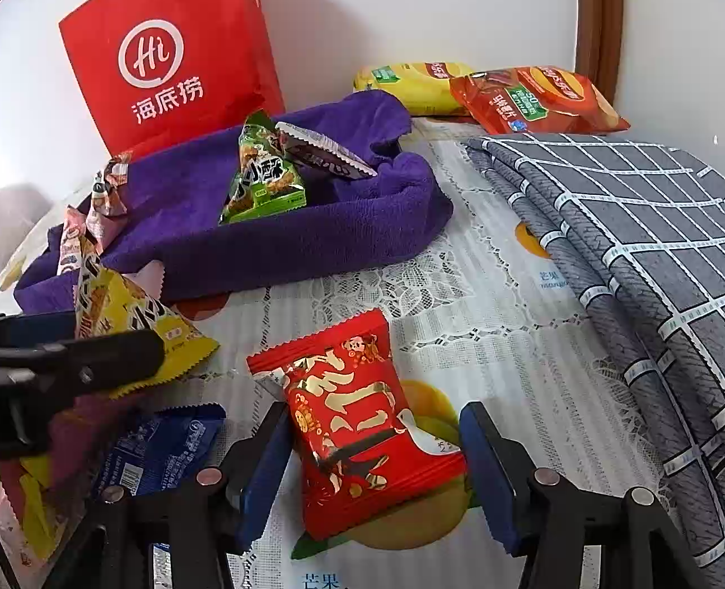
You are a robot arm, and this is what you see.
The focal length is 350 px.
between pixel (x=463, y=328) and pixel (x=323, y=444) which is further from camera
Pixel (x=463, y=328)
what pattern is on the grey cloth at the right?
white grid lines
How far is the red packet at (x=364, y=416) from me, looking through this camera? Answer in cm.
10.1cm
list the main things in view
snack packets, purple cloth, red bag, grey checked cloth, lace-patterned tablecloth, gripper
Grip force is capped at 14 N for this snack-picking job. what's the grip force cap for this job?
The grip force cap is 14 N.
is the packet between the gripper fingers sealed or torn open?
sealed
